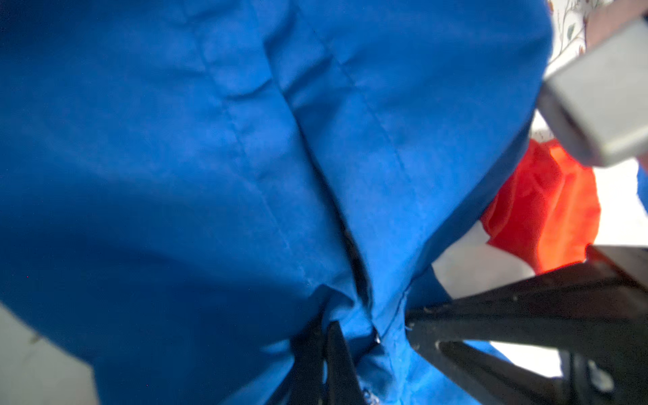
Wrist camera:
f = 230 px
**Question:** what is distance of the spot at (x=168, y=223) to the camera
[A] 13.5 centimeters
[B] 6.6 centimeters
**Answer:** [B]

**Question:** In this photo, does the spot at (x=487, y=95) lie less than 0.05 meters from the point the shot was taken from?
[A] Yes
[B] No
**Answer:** [B]

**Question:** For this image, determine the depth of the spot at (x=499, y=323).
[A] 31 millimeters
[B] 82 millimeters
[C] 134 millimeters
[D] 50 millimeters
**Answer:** [B]

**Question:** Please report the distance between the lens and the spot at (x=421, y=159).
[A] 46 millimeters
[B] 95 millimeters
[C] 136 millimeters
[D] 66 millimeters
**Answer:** [D]

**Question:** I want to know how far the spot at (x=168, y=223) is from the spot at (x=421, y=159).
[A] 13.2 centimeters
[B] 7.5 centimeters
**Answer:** [B]

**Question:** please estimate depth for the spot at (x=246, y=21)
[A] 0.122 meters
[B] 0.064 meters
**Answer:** [B]

